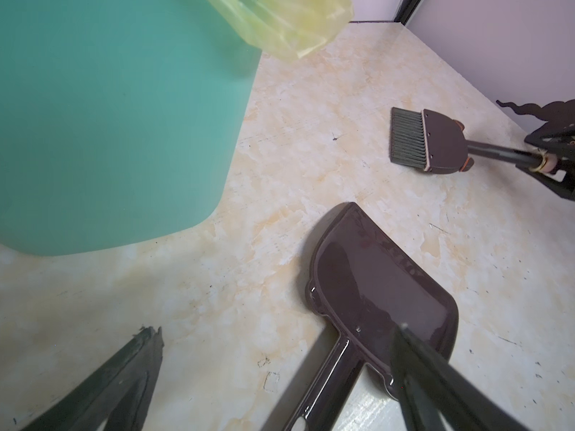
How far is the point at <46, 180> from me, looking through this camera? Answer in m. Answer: approximately 0.108 m
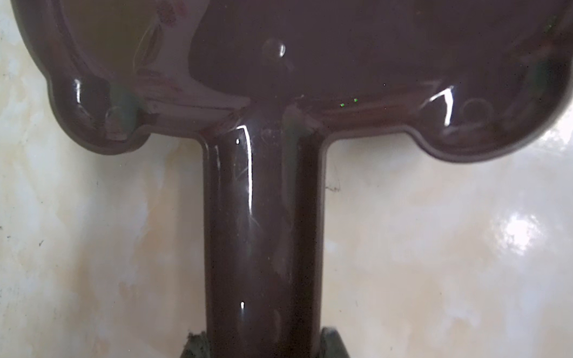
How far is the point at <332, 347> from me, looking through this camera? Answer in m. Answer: approximately 0.080 m
